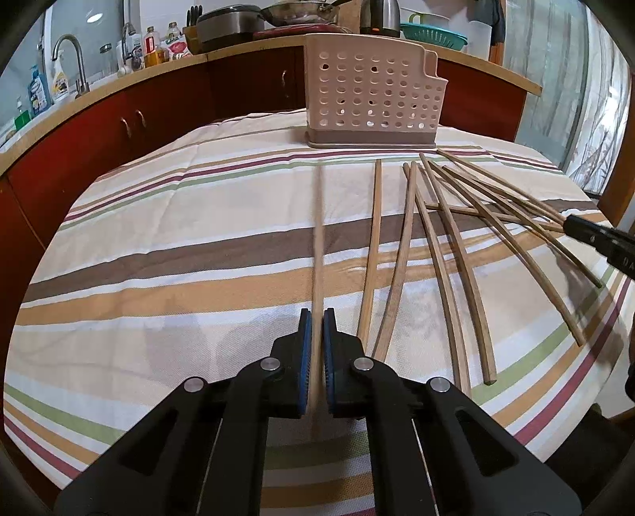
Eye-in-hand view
the spot at (492, 409) compared to the spot at (528, 226), nearer: the spot at (492, 409)
distance from the spot at (528, 226) to the spot at (268, 403): 28.0 centimetres
depth at the spot at (432, 343): 11.9 centimetres
measured depth of the spot at (398, 279): 14.8 centimetres
lens-to-spot at (306, 248) distance: 16.8 centimetres
the spot at (492, 409) to the spot at (245, 332) dist: 14.6 centimetres
farther object (the spot at (245, 332) | the spot at (268, 403)): the spot at (245, 332)
